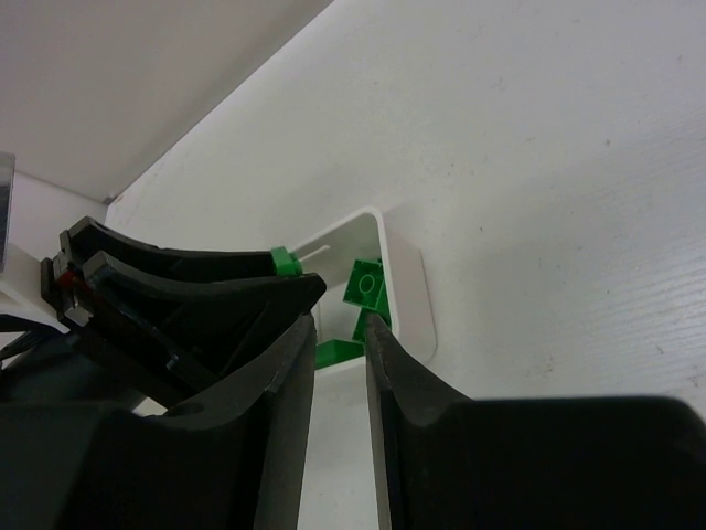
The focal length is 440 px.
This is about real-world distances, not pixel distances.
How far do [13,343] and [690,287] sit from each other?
318 millimetres

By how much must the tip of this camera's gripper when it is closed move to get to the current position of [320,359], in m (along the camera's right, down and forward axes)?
(-0.019, 0.044, 0.154)

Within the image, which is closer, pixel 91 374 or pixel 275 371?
pixel 275 371

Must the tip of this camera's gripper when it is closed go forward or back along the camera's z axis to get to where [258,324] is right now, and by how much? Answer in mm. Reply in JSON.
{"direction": "forward", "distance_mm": 77}

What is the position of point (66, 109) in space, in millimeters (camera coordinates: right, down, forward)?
(-440, -241, 658)

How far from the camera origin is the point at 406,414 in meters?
0.07

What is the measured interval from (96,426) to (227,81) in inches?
26.50

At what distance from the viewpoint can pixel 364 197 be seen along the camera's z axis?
37.1cm

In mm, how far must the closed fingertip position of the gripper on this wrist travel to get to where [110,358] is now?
104

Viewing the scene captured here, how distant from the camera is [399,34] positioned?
1.317 feet

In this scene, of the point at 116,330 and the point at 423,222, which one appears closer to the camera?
the point at 116,330

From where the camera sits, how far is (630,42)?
25.8cm

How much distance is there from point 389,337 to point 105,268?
0.12 metres

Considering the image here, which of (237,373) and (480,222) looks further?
(480,222)

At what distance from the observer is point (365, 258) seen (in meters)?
0.33

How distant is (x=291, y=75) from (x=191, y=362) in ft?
1.36

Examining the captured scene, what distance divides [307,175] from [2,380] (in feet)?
0.99

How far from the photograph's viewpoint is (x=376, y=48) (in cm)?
41.8

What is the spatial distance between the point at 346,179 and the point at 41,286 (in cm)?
26.2

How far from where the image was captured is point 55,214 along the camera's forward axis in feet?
2.74

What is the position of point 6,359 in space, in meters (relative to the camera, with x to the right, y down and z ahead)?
(-0.163, 0.042, 0.201)

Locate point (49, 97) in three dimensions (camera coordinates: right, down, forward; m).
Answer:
(-0.450, -0.250, 0.633)

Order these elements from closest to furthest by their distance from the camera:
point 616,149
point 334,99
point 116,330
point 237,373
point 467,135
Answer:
point 237,373 → point 116,330 → point 616,149 → point 467,135 → point 334,99

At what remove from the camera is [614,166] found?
0.801ft

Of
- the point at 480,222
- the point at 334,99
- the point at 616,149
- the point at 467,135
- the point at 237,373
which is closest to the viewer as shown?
the point at 237,373

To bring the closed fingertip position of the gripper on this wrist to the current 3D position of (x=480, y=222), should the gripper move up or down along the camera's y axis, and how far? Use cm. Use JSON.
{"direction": "up", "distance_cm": 5.0}

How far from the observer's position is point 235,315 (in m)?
0.22
